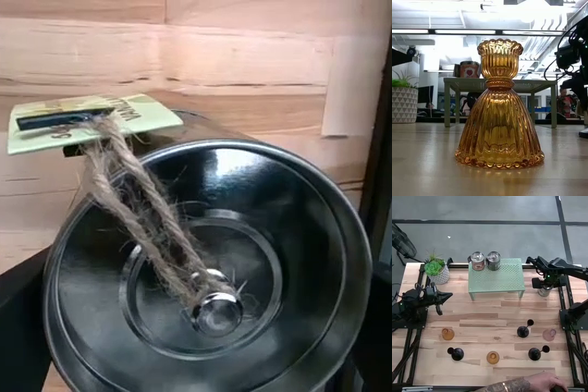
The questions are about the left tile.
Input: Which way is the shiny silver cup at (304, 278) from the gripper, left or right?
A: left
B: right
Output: B: right
